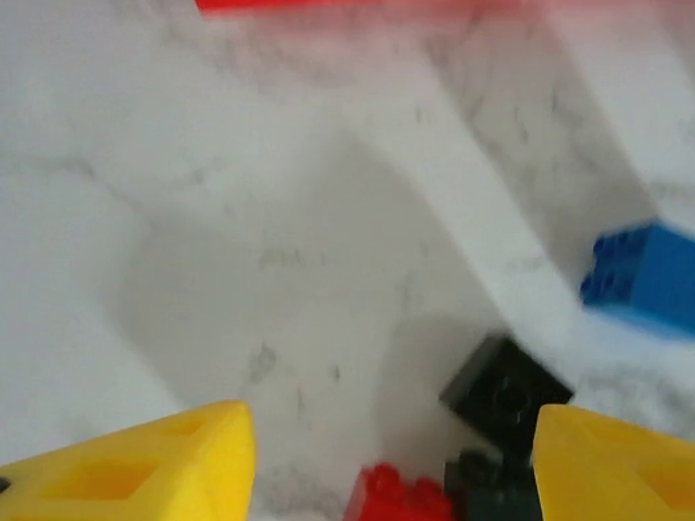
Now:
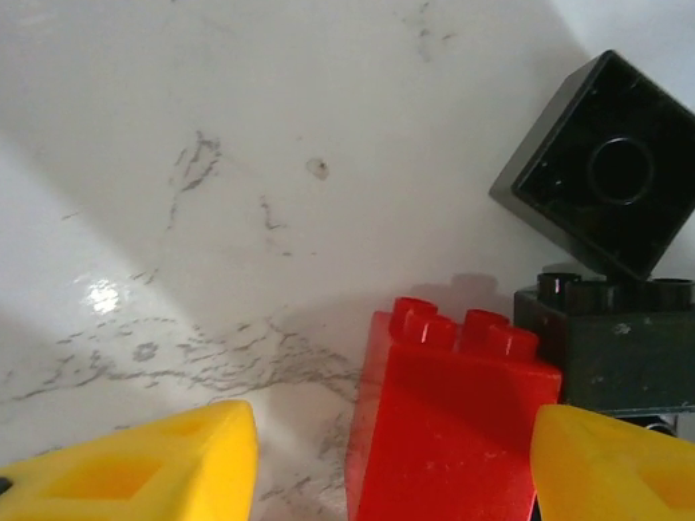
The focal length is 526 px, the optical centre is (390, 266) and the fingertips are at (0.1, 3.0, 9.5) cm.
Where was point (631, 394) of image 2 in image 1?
out of view
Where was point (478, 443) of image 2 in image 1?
out of view
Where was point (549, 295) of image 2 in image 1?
[463, 470]
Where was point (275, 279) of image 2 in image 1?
[300, 440]
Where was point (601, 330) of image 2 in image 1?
[488, 499]
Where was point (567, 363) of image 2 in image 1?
[466, 520]
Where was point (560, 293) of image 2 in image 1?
[469, 470]
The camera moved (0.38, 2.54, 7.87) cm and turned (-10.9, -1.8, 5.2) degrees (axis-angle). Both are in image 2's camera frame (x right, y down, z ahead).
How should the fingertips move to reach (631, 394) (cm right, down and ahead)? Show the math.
In image 1: out of view, so can't triangulate
Estimated depth ~ 9.2 cm
Right of the camera = (x - centre x) * depth / focal length = (631 - 390) * 9.2 / 526 = 4.2 cm
Down from the camera = (y - centre y) * depth / focal length = (394 - 266) * 9.2 / 526 = 2.2 cm
From the fingertips = (right, down, depth) - fingertips = (4.2, 2.2, 9.2) - (0.1, 3.0, 9.5) = (4.1, -0.8, -0.3) cm
Between the fingers? maybe
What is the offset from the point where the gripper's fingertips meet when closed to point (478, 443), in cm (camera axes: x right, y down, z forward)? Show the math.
In image 1: out of view, so can't triangulate
Estimated depth ~ 9.3 cm
Right of the camera = (x - centre x) * depth / focal length = (478 - 390) * 9.3 / 526 = 1.6 cm
Down from the camera = (y - centre y) * depth / focal length = (443 - 266) * 9.3 / 526 = 3.1 cm
From the fingertips = (right, down, depth) - fingertips = (1.6, 3.1, 9.3) - (0.1, 3.0, 9.5) = (1.5, 0.1, -0.2) cm
Between the fingers? yes
